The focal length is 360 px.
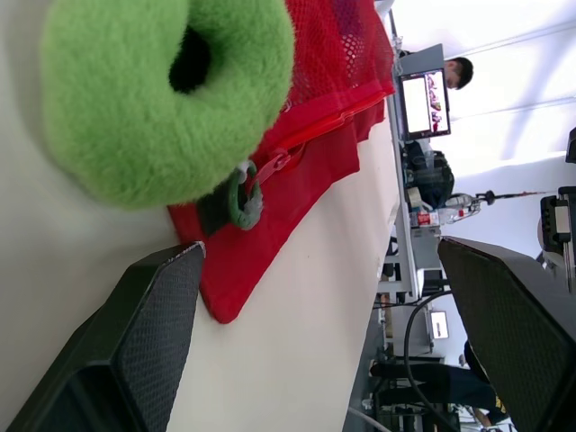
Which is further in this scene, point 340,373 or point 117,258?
point 340,373

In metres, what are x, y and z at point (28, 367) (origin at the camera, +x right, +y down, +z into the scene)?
(-0.045, 0.026, 0.059)

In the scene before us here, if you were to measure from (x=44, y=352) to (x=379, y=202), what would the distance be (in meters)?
0.40

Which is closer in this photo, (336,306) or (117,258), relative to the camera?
(117,258)

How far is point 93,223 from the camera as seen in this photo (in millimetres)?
71

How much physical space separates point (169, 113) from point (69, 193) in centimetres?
2.5

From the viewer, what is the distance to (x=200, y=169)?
0.237ft

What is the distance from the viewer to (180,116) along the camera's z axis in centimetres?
6.7

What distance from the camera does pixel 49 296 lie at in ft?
0.21

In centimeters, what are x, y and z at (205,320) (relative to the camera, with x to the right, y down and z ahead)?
(-2.5, 3.1, 10.5)

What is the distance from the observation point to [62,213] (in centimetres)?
6.6

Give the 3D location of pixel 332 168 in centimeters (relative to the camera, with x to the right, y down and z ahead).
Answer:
(2.6, -3.0, 21.2)

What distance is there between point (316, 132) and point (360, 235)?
192mm

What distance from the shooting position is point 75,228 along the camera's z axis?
68 millimetres

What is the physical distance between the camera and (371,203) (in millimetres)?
384

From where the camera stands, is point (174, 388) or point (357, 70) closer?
point (174, 388)

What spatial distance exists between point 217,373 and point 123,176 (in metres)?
0.07

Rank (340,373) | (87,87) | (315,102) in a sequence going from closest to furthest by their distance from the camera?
(87,87) → (315,102) → (340,373)

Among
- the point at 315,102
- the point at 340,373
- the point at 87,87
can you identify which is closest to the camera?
the point at 87,87

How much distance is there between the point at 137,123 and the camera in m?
0.06

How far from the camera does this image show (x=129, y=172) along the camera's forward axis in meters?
0.07

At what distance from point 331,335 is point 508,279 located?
0.528 ft

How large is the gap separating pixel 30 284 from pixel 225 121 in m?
0.05
